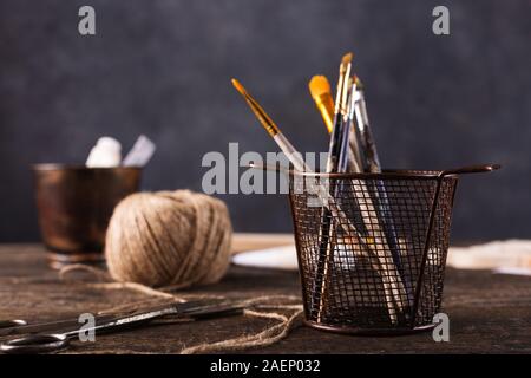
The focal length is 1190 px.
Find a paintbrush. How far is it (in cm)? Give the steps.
Location: (332, 167)
Edges: (318, 320), (348, 53)
Apparent span = sqrt((348 - 318)^2 + (320 - 53)^2) = 269 px
Physical span: about 16.7 cm
Distance = focal length * physical span / apparent span = 1190 * 16.7 / 269 = 73.9 cm
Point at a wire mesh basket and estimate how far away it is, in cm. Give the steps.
Location: (374, 248)
Edges: (327, 328), (417, 173)
Apparent span = sqrt((417 - 327)^2 + (328 - 173)^2) = 179 px
Physical span: about 11.1 cm
Distance = focal length * physical span / apparent span = 1190 * 11.1 / 179 = 73.8 cm
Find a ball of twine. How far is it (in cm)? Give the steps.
Location: (169, 239)
Edges: (105, 242), (231, 234)
Apparent span = sqrt((231 - 105)^2 + (242 - 234)^2) = 126 px
Physical span: about 10.0 cm
Distance = focal length * physical span / apparent span = 1190 * 10.0 / 126 = 94.4 cm
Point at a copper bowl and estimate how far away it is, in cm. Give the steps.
Location: (79, 208)
Edges: (48, 261), (102, 168)
Apparent span = sqrt((102 - 48)^2 + (261 - 168)^2) = 108 px
Physical span: about 9.7 cm
Distance = focal length * physical span / apparent span = 1190 * 9.7 / 108 = 106.9 cm
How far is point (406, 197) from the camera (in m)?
0.737
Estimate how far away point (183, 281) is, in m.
0.953
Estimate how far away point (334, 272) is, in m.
0.743
